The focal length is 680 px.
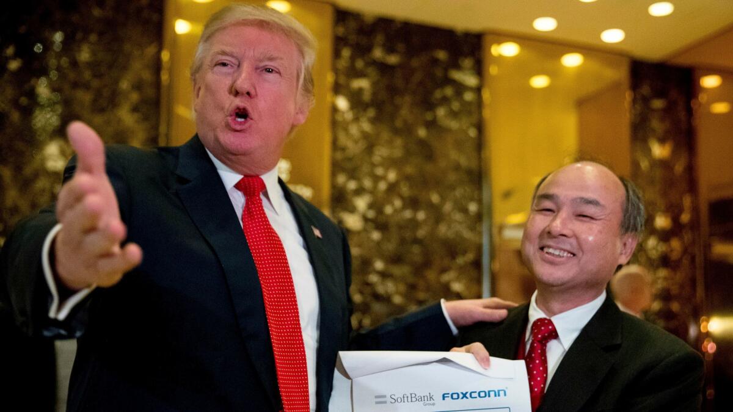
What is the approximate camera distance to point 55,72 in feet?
11.8

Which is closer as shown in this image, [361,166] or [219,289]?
[219,289]

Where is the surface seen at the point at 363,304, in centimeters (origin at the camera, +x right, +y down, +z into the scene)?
(-2, 60, 416)

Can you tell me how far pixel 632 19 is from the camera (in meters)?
4.29

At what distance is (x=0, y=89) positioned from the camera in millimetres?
3500

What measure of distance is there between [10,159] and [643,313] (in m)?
4.12

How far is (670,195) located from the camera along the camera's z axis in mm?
4988

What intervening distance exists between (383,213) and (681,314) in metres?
2.38

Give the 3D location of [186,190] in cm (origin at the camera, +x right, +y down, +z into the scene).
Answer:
(-39, -3, 146)

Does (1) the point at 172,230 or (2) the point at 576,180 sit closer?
(1) the point at 172,230

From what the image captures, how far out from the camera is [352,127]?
422cm

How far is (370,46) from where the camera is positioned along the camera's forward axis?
4.34 m

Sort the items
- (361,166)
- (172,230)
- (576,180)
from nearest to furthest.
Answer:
(172,230) < (576,180) < (361,166)

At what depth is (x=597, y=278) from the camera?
1786 millimetres

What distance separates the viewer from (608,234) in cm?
181

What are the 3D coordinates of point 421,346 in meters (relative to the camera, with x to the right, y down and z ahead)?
(0.15, 0.39, 1.86)

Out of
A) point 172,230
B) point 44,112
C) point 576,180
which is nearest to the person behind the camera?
point 172,230

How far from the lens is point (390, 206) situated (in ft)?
13.9

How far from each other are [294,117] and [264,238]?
430mm

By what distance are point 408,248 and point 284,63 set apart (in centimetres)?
268

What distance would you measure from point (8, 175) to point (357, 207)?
192cm

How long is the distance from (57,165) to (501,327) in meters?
2.67

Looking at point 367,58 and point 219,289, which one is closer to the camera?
point 219,289
